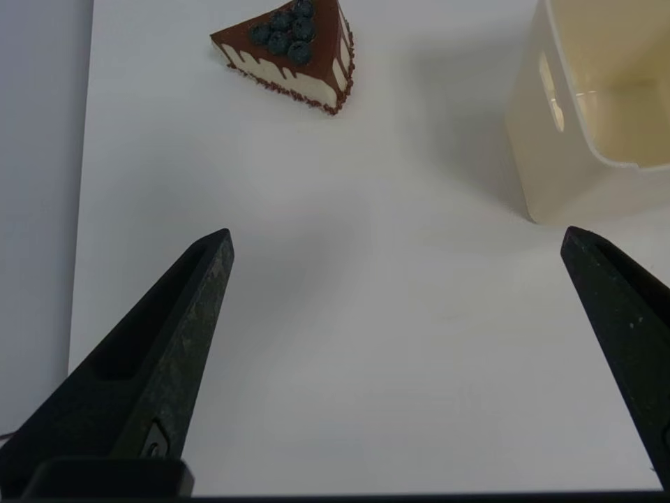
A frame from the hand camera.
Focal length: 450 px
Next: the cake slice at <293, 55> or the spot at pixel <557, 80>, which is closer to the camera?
The spot at pixel <557, 80>.
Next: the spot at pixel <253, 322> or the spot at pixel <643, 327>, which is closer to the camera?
The spot at pixel <643, 327>.
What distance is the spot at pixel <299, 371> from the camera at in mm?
305 millimetres.
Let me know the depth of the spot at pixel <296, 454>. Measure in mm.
295 millimetres.
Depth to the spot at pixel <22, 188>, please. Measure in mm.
324 millimetres.
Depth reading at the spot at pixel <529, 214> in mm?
296 millimetres.
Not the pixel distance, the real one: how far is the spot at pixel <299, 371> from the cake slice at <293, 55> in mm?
208 millimetres.
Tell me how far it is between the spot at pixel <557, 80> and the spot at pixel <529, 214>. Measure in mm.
112 millimetres.
